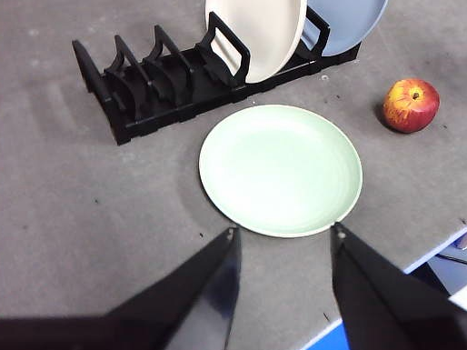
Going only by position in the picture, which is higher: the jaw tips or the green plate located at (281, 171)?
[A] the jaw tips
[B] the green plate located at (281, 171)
[B]
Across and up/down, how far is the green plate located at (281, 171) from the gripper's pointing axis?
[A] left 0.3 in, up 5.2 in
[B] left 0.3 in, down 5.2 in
[B]
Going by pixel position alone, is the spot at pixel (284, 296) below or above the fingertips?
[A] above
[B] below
[B]
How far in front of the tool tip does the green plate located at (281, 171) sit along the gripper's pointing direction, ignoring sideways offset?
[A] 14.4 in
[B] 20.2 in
[A]
